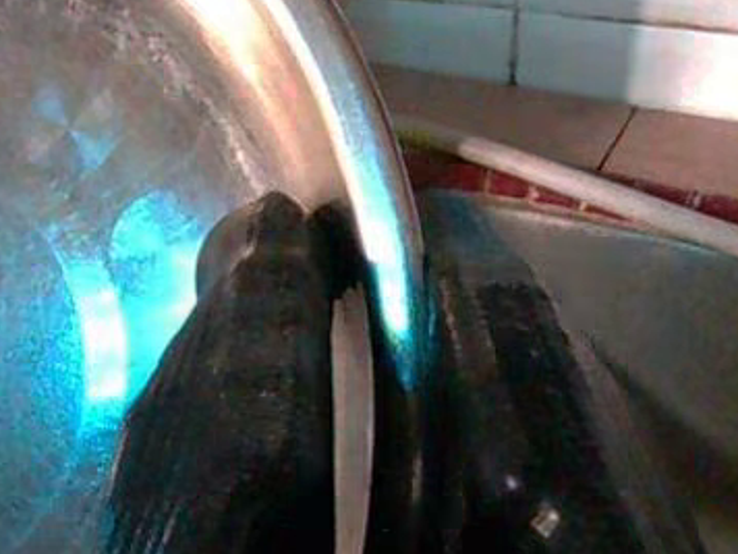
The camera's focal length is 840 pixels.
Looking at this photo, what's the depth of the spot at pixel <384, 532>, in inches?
~3.1 in

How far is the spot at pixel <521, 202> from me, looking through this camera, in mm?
~326 mm

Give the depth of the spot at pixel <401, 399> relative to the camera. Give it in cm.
~7.8 cm

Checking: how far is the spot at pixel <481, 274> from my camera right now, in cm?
~7.6 cm

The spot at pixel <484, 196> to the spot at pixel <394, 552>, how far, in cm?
~26.4 cm

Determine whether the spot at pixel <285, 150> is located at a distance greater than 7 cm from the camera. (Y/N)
Y

